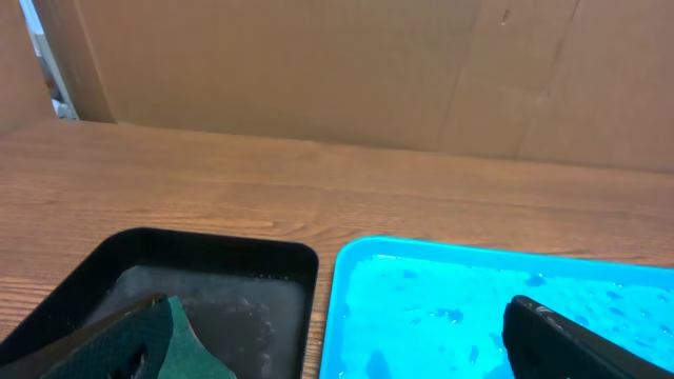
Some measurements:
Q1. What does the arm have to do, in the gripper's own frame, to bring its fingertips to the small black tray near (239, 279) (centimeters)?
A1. left: 9.1 centimeters, down: 14.1 centimeters, forward: 17.6 centimeters

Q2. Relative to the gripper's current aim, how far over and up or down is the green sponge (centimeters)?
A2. left: 9.3 centimeters, down: 12.2 centimeters

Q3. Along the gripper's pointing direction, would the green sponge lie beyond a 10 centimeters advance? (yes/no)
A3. no

